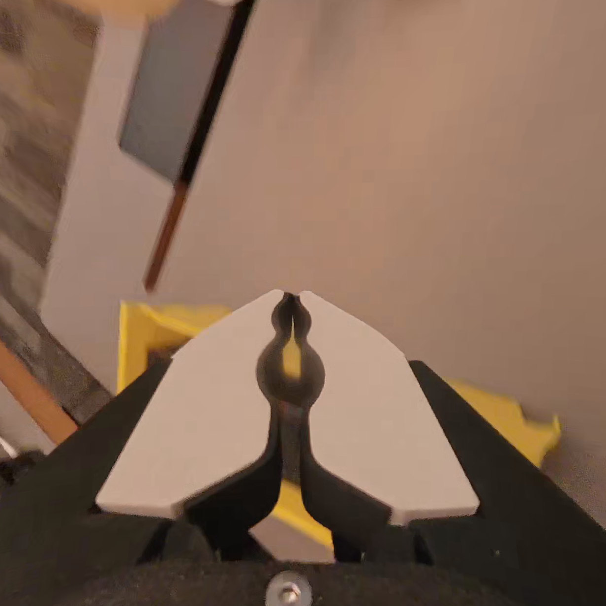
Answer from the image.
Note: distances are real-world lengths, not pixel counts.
the spot at (490, 520) ↔ the spot at (466, 272) distance: 24.0 centimeters
depth of the spot at (490, 520): 6.1 centimeters
the spot at (577, 516) camera depth: 6.2 centimeters
the spot at (466, 272) depth: 27.9 centimeters
camera depth of the spot at (176, 166): 39.0 centimeters
the spot at (577, 516) distance from the spot at (176, 166): 40.4 centimeters
